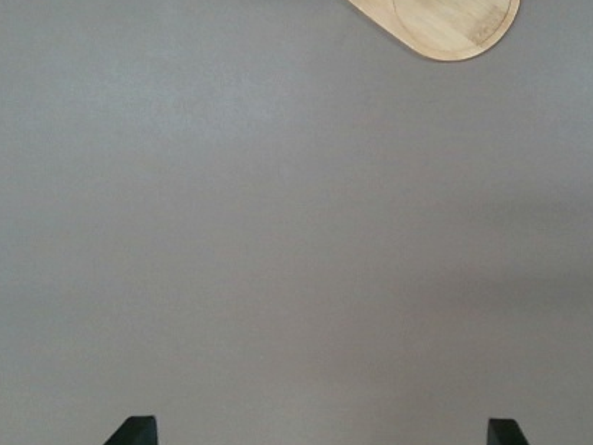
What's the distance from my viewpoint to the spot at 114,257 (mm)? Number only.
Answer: 645
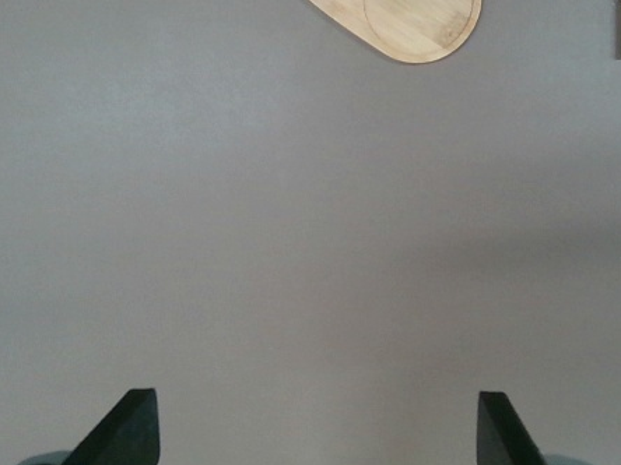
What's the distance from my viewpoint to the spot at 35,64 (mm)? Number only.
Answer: 630
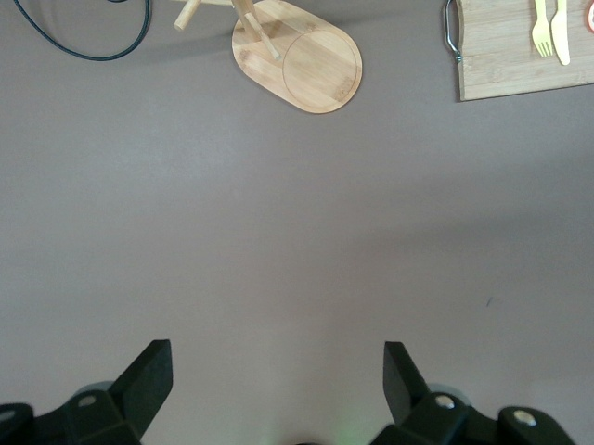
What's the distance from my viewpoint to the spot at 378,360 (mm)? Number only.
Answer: 673
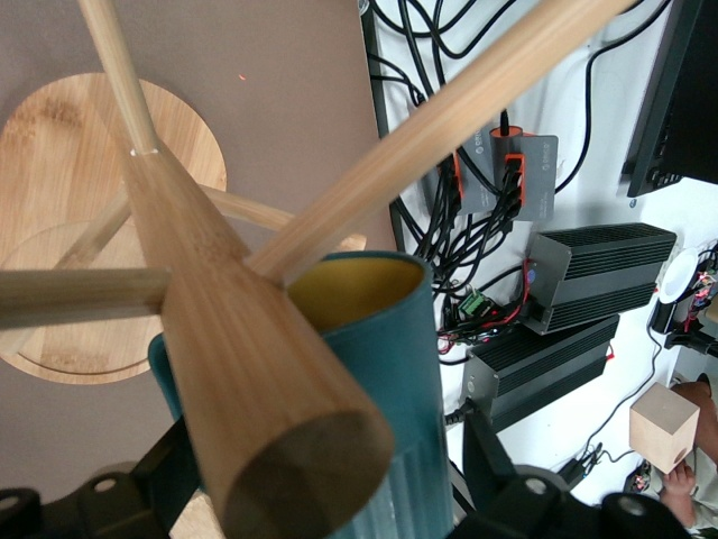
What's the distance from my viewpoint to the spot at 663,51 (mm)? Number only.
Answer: 521
